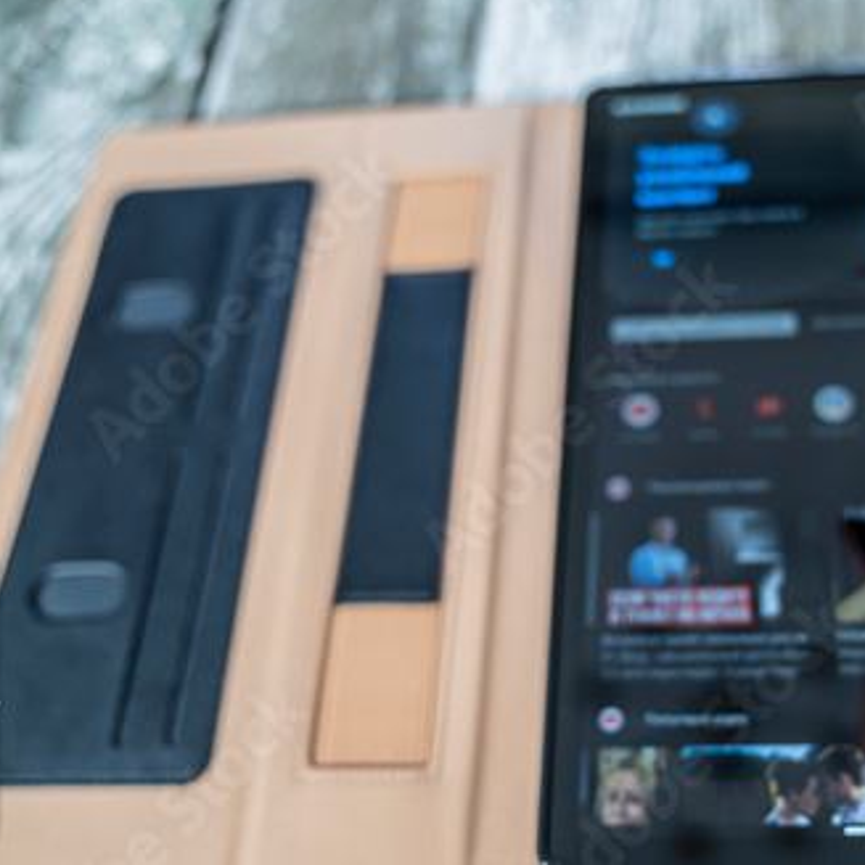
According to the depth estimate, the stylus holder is 0.336 m from the camera.
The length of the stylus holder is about 0.155 m.
